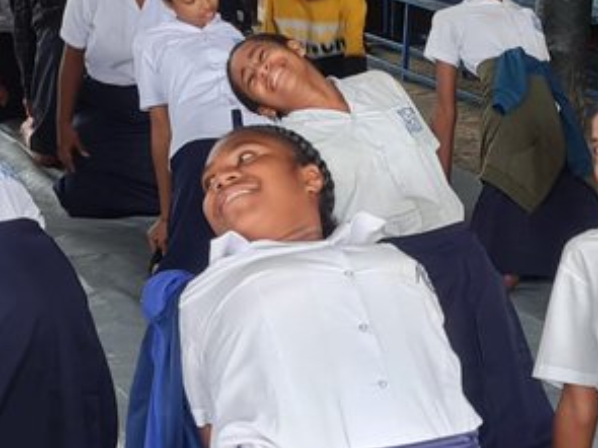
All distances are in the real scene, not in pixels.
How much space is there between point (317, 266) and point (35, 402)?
1.50 m

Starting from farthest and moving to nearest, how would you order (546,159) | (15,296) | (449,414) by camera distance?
(546,159) → (15,296) → (449,414)

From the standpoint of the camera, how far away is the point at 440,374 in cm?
309

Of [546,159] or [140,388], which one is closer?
[140,388]

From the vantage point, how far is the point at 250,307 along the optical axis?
2996mm

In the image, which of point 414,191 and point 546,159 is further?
point 546,159

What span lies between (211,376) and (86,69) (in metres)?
4.54

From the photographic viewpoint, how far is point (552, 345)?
3559 millimetres

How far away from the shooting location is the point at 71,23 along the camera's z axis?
730 centimetres

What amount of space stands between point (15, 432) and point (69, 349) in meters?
0.22

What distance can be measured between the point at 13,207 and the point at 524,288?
242 cm

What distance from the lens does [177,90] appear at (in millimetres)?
6014

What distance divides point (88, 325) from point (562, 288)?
1344 mm

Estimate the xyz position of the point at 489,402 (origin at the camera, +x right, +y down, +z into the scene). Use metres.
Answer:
(0.49, 0.46, 4.78)

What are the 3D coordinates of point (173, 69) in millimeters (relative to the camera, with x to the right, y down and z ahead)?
(-393, -489, 6069)

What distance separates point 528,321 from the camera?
6.11m

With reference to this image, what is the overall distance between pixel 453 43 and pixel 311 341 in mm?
3643

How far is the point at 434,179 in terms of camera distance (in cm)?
481

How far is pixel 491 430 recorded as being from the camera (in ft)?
15.6

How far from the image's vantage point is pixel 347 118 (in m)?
4.81

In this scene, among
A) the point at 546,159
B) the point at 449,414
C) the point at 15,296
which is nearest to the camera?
the point at 449,414

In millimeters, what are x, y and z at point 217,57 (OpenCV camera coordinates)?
(-250, -524, 6001)

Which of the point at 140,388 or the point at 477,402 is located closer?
the point at 140,388
